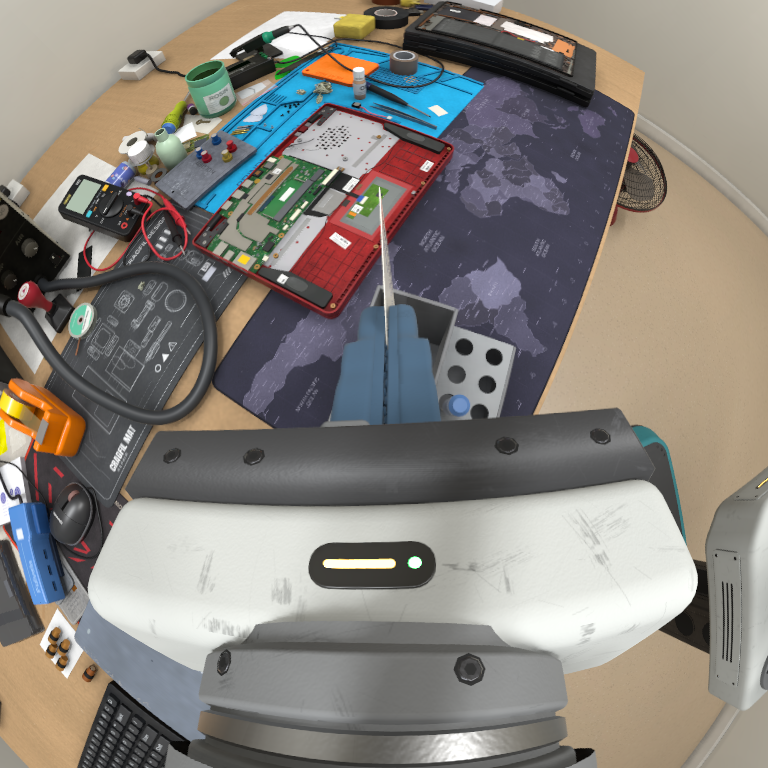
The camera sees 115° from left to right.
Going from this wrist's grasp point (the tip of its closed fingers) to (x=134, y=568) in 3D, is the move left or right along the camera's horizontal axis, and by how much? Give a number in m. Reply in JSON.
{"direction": "left", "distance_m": 0.046}

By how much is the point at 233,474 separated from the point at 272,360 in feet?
1.066

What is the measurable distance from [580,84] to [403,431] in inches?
28.25

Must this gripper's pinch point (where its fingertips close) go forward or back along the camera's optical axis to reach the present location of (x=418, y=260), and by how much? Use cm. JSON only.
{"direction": "forward", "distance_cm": 24.6}

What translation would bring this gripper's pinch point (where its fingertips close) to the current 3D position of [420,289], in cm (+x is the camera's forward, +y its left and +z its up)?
(23.8, -3.7, 7.6)

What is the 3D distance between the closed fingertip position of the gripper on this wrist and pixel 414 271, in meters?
0.263

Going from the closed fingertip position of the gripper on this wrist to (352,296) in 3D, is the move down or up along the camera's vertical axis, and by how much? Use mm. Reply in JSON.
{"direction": "up", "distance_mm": 68}

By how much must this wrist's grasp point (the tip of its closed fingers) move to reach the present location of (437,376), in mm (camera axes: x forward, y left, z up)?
(123, -38, -19)

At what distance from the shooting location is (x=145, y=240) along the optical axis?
1.369 feet

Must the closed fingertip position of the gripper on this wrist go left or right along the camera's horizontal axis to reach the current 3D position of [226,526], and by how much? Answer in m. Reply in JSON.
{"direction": "left", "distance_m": 0.030}

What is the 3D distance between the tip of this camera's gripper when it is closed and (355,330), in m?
0.231

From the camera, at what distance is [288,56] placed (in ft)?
1.706

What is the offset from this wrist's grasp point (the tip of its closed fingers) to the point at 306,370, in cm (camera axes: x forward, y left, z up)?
(21.7, 8.0, -1.1)

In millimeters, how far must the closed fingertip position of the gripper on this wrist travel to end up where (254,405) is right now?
252

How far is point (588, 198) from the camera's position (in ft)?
1.432

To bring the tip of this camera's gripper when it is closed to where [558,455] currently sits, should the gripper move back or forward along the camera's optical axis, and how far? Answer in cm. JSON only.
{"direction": "back", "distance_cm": 9.5}

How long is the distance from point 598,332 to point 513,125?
93.7 centimetres

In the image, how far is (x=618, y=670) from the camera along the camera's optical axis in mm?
914

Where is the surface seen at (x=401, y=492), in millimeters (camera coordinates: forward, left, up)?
(65, -3, -19)

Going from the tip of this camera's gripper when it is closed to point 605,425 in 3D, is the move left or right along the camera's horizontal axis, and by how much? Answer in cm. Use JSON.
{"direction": "right", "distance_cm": 4.5}
